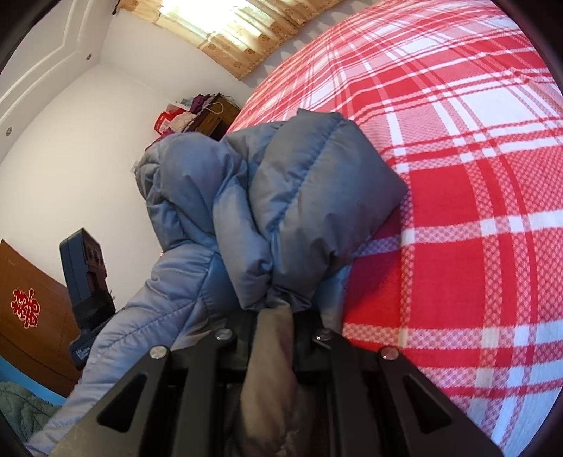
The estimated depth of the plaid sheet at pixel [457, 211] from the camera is 8.1 cm.
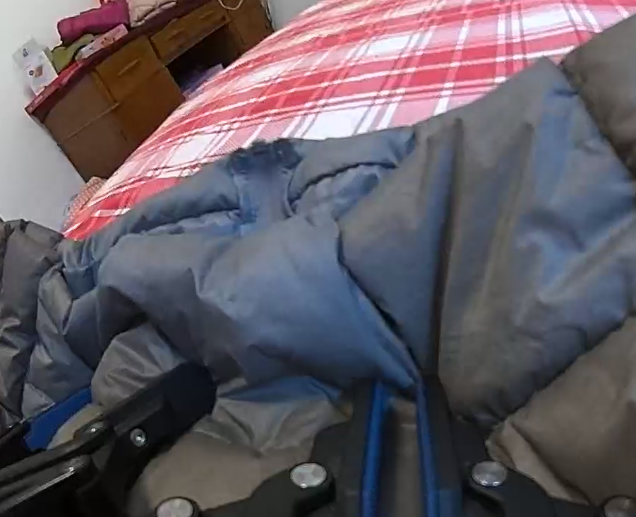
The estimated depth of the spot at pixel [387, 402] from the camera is 10.3 cm.
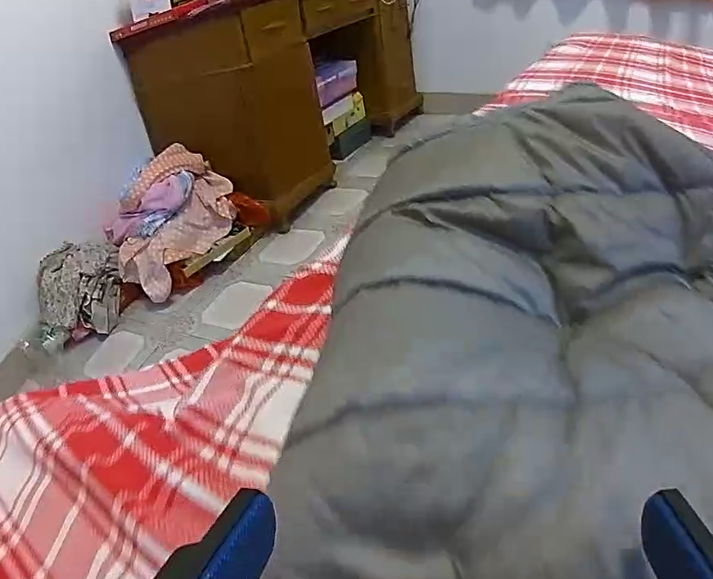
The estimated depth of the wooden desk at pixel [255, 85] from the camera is 134.7 cm.
